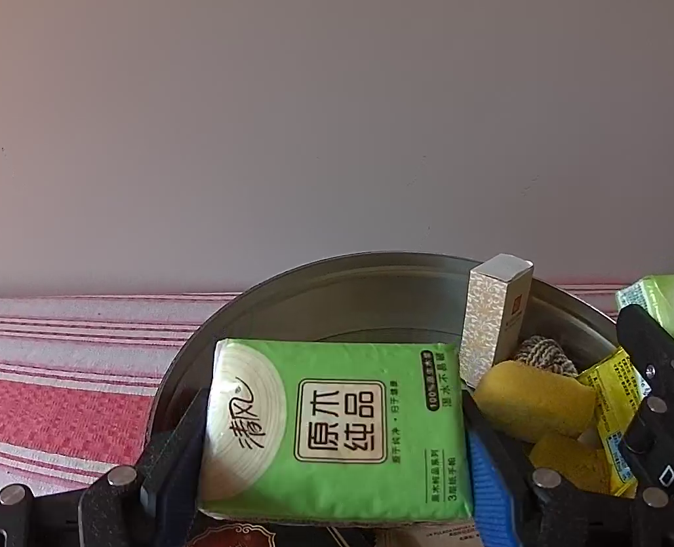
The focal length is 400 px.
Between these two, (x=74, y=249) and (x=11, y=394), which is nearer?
(x=11, y=394)

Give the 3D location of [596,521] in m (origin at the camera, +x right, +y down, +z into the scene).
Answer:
(0.056, 0.052, 0.060)

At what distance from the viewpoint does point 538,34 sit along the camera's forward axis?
0.232 meters

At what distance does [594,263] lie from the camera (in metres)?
0.358

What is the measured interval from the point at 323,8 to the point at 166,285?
23.0cm

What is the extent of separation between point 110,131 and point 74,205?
0.064 metres

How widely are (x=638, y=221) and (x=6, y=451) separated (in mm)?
565

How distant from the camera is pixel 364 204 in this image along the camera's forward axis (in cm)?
28.7

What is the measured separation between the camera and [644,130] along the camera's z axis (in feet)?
0.929

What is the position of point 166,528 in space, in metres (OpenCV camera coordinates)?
(-0.034, 0.051, 0.064)

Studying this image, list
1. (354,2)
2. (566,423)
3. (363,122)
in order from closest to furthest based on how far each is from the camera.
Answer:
(566,423) → (354,2) → (363,122)

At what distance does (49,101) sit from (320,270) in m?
0.220

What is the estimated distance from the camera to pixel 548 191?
0.304 m

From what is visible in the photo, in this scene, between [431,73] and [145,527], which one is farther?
[431,73]

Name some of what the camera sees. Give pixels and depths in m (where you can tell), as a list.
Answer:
- wide bright-green tissue pack [337,427]: 0.094 m
- shiny yellow sachet [613,411]: 0.174 m
- round metal tin [379,291]
- tall pale carton [497,318]: 0.234 m

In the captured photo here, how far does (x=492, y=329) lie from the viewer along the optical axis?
0.782 feet

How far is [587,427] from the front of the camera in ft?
0.597

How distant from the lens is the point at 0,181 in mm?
222
